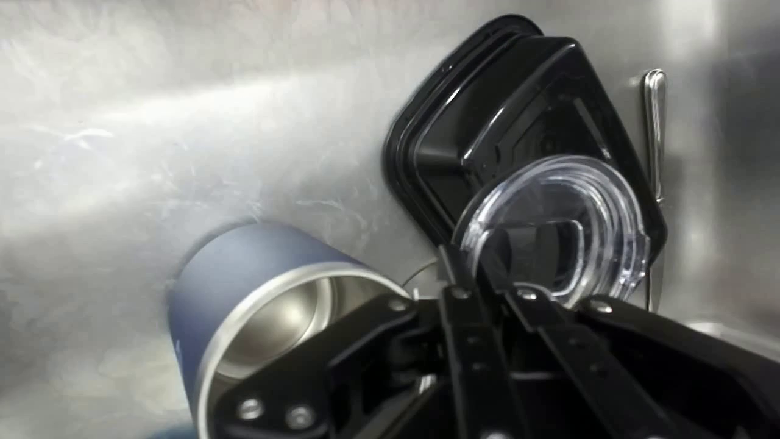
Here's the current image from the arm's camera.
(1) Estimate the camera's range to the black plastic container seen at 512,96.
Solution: 9.6 inches
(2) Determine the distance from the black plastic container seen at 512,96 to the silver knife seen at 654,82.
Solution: 7.3 inches
